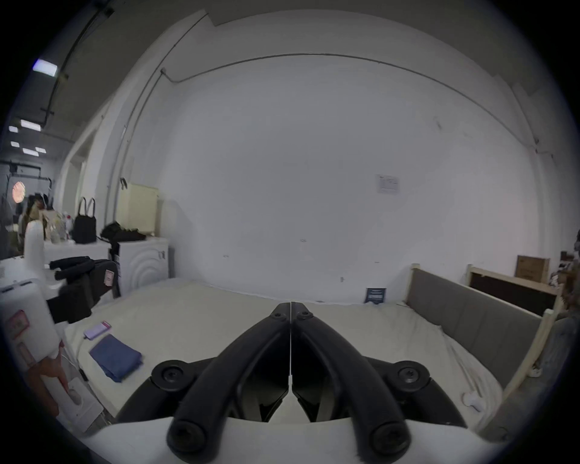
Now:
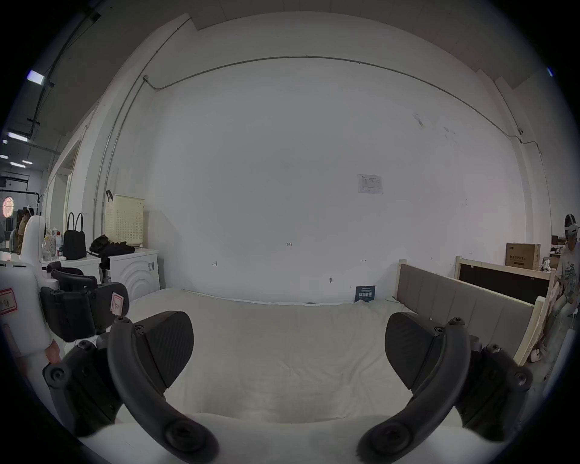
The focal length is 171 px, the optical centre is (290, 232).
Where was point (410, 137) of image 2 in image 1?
[429, 140]
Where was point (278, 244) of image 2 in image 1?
[291, 240]
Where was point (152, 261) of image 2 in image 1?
[162, 250]
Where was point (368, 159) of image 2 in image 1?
[387, 159]
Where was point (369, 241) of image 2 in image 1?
[383, 242]
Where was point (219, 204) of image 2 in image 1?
[234, 197]
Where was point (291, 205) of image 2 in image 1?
[306, 201]
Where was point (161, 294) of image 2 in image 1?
[169, 283]
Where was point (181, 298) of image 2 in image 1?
[188, 288]
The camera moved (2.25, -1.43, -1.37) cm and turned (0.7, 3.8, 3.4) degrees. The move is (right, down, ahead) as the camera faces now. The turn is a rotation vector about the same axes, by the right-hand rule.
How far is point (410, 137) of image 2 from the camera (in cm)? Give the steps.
Match in image 1: (429, 140)
Lens distortion: too large to triangulate
Depth ≈ 128.6 cm
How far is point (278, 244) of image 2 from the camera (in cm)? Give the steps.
Match in image 1: (291, 240)
Lens distortion: small
Corrected for the turn = (291, 240) rotated by (-0.7, -3.8, -3.4) degrees = (280, 242)
Disparity in x = 280 − 278 = 2 px, too small to triangulate
Depth ≈ 136.2 cm
